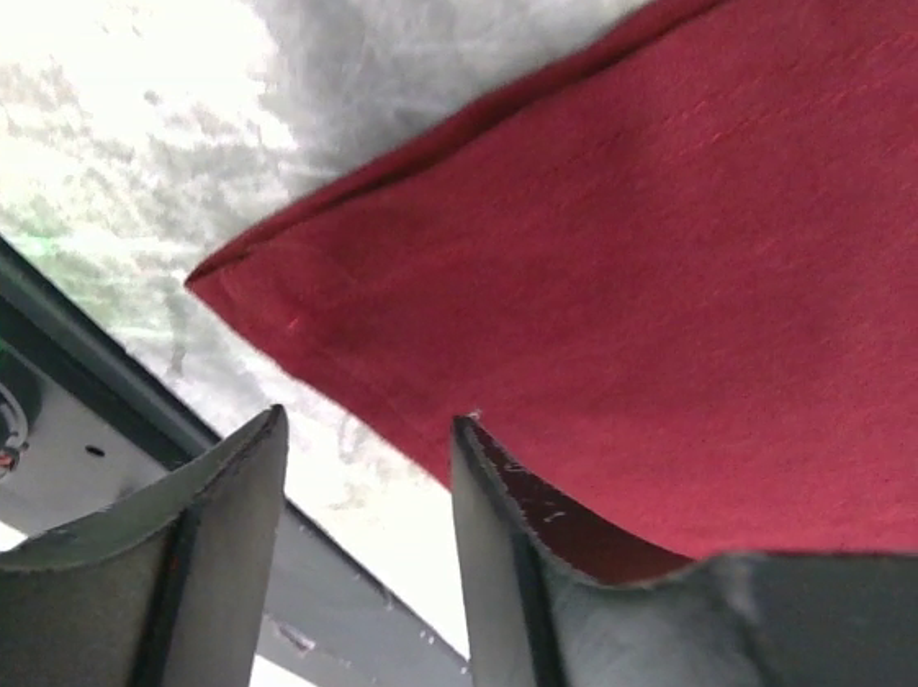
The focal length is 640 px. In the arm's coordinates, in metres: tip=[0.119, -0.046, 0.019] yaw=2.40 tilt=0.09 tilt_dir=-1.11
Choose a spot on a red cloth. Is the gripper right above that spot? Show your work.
Red cloth: pixel (643, 257)
Where the gripper would land: (374, 374)
Gap right in the image ≈ 0.052 m
Gap up in the image ≈ 0.045 m
Image right, in the arm's axes = (cos(yaw), sin(yaw)) = (cos(2.40), sin(2.40)) = (-0.737, 0.675)
Image up, in the arm's axes = (-sin(yaw), cos(yaw)) = (-0.675, -0.737)
Move = gap right · image right + gap up · image up = 0.052 · (-0.737, 0.675) + 0.045 · (-0.675, -0.737) = (-0.069, 0.002) m
Goal = tip + move = (0.119, -0.046) + (-0.069, 0.002) = (0.050, -0.044) m
Distance to move = √((-0.069)² + 0.002²) = 0.069 m
Lined up (within 0.02 m)? 0.069 ≥ 0.02, so no
